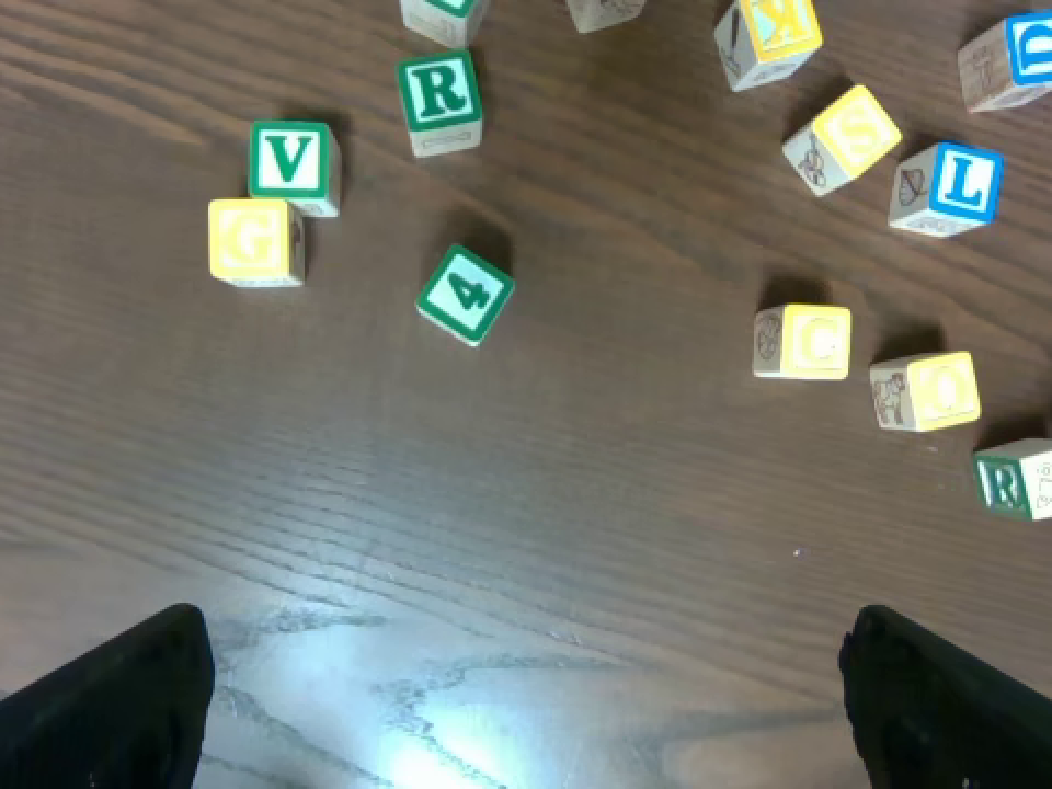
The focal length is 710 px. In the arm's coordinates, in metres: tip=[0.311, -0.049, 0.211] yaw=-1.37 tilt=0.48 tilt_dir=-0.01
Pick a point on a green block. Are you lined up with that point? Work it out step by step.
Green block: pixel (465, 294)
Going straight down, the gripper lands at: (465, 478)
Error right in the image ≈ -0.002 m
Error up in the image ≈ 0.076 m
Image right, in the arm's axes = (cos(yaw), sin(yaw)) = (cos(-1.37), sin(-1.37)) = (0.199, -0.980)
Image up, in the arm's axes = (-sin(yaw), cos(yaw)) = (0.980, 0.199)
Move = error right * image right + error up * image up = -0.002 * (0.199, -0.980) + 0.076 * (0.980, 0.199) = (0.074, 0.017) m
New position = tip + move = (0.311, -0.049) + (0.074, 0.017) = (0.385, -0.032) m
Length of the move = sqrt(0.074^2 + 0.017^2) = 0.076 m
Lined up (within 0.02 m)? 0.076 >= 0.02, so no
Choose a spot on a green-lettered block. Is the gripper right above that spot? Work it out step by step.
Green-lettered block: pixel (437, 77)
Going straight down, the gripper lands at: (465, 478)
Error right in the image ≈ -0.014 m
Error up in the image ≈ 0.161 m
Image right, in the arm's axes = (cos(yaw), sin(yaw)) = (cos(-1.37), sin(-1.37)) = (0.199, -0.980)
Image up, in the arm's axes = (-sin(yaw), cos(yaw)) = (0.980, 0.199)
Move = error right * image right + error up * image up = -0.014 * (0.199, -0.980) + 0.161 * (0.980, 0.199) = (0.155, 0.046) m
New position = tip + move = (0.311, -0.049) + (0.155, 0.046) = (0.466, -0.003) m
Length of the move = sqrt(0.155^2 + 0.046^2) = 0.162 m
Lined up (within 0.02 m)? 0.162 >= 0.02, so no
